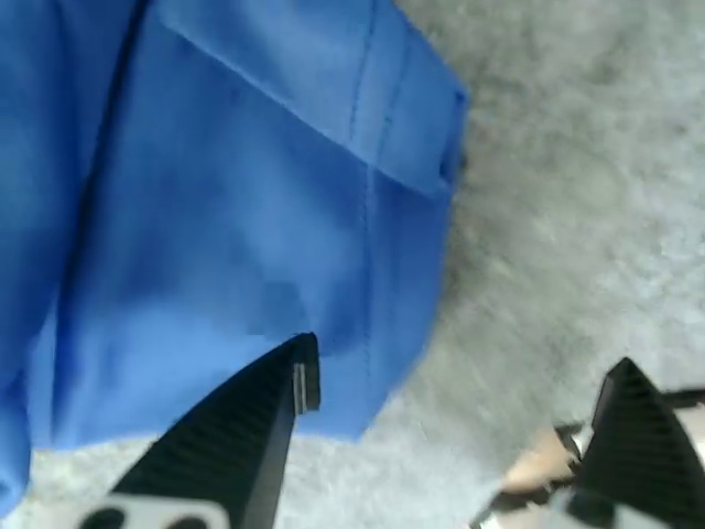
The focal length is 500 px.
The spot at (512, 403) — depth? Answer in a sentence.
The camera is 17.0 centimeters from the spot at (512, 403).
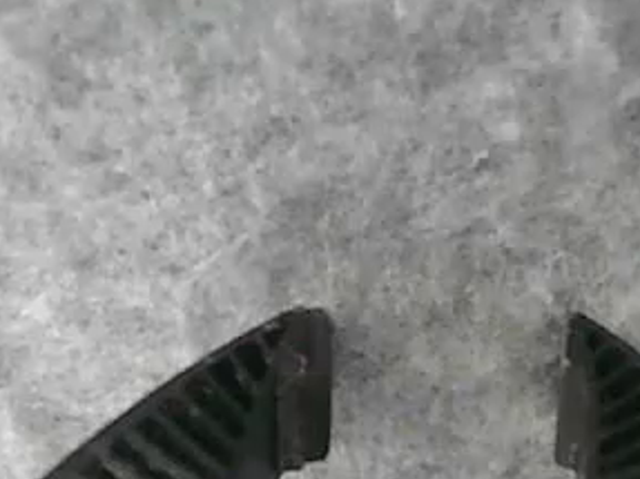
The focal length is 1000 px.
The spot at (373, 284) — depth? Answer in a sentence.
The camera is 12.0 centimeters from the spot at (373, 284).
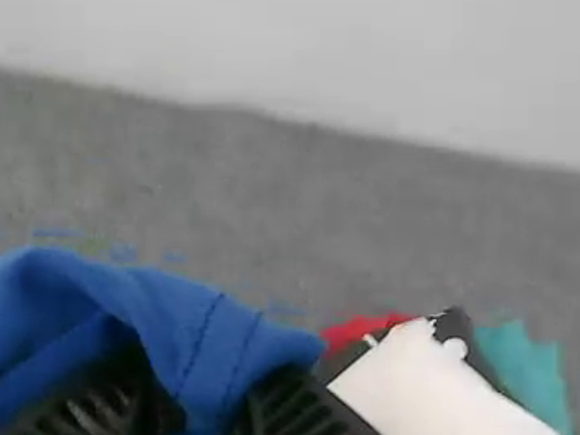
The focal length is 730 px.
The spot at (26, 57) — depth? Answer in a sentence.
The camera is 53.9 centimeters from the spot at (26, 57).
